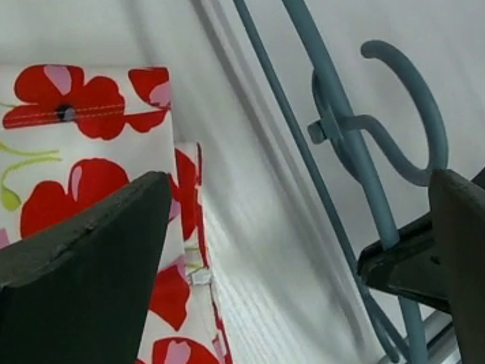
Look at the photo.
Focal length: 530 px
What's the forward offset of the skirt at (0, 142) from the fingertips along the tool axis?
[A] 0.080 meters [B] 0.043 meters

A

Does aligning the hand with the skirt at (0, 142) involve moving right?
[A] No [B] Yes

A

